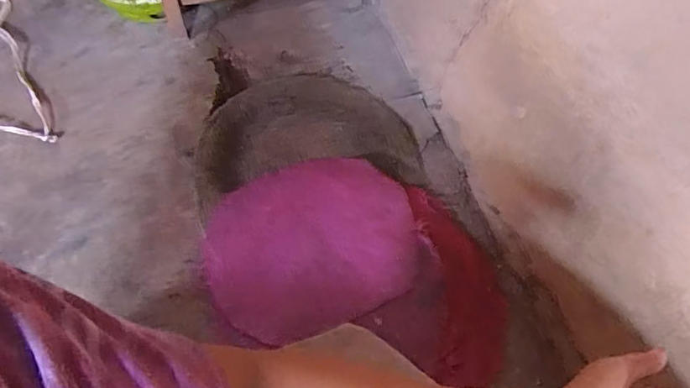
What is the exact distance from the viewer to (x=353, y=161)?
3.246 ft

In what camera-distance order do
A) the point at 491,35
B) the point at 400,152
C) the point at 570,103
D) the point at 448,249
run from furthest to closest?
1. the point at 400,152
2. the point at 448,249
3. the point at 491,35
4. the point at 570,103

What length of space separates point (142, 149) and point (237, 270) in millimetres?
348

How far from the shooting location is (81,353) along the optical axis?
24.6 cm

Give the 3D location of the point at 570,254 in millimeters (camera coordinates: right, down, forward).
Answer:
(298, 81, 685)

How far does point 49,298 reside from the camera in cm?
24.9

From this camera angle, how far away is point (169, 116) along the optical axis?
108.5cm

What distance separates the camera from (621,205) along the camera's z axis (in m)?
0.582

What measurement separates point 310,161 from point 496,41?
405 millimetres

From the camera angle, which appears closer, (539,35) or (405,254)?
(539,35)

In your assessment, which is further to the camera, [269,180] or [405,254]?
[269,180]

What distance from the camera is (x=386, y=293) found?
81.3cm

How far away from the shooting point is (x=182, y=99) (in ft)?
3.635

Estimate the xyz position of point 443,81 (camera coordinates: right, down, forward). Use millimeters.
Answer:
(185, -210, 970)

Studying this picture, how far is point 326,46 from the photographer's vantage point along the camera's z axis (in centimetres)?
124.7

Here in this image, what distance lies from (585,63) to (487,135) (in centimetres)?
26.9

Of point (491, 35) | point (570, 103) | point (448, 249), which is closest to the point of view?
point (570, 103)

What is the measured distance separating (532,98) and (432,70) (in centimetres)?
32.8

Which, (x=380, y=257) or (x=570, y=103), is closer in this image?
(x=570, y=103)

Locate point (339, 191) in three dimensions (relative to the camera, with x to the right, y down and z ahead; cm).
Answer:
(-1.0, -0.4, 93.6)

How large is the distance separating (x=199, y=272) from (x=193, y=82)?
1.581 ft

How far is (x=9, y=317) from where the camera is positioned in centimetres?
22.4

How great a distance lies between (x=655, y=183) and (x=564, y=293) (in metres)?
0.241
